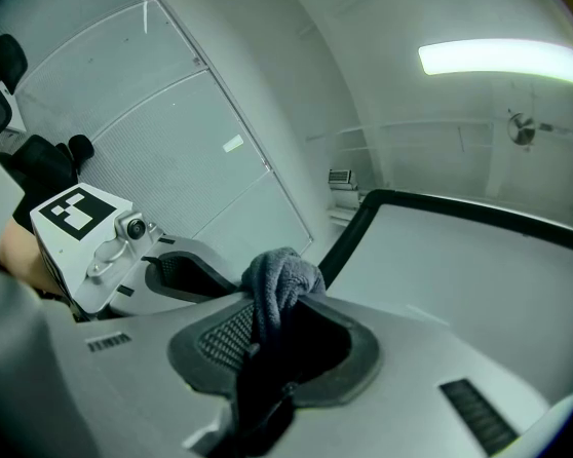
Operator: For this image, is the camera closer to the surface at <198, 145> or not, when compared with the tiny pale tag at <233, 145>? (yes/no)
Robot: Yes
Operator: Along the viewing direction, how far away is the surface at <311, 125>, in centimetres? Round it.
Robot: 156 cm
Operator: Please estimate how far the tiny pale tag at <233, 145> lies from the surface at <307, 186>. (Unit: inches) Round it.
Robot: 38 in
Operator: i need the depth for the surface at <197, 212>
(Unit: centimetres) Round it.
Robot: 116 cm
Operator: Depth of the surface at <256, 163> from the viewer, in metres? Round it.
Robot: 1.35 m
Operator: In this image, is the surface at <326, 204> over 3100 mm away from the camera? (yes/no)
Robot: No
